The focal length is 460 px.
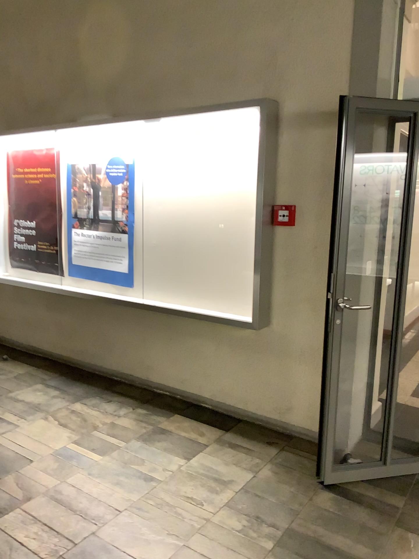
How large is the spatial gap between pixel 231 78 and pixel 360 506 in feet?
9.01

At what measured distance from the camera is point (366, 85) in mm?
2668

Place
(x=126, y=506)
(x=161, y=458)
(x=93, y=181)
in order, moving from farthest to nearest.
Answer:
(x=93, y=181)
(x=161, y=458)
(x=126, y=506)

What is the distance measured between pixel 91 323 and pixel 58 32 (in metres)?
2.60

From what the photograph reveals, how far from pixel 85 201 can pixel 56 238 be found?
0.54 metres

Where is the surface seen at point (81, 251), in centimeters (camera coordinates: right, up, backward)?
(-115, 20, -417)

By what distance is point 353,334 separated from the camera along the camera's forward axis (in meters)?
2.92

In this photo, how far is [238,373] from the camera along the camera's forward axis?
3.41 metres

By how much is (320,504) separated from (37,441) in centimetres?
184

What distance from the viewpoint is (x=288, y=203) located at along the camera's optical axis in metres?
3.05

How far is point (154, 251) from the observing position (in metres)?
3.69

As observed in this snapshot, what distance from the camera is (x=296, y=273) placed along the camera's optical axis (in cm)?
306

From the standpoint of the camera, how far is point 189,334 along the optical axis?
3629mm

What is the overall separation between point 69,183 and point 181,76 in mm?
1434

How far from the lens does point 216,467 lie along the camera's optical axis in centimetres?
278

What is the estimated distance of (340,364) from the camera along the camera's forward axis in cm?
286

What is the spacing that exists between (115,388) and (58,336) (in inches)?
37.8

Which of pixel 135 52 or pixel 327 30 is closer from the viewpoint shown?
pixel 327 30

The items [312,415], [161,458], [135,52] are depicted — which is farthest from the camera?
[135,52]

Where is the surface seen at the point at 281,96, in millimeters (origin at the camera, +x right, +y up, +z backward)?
(470, 1141, -2982)

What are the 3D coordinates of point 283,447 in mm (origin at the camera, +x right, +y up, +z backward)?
(488, -1133, -3012)

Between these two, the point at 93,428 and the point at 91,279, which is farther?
the point at 91,279

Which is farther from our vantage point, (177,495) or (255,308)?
(255,308)
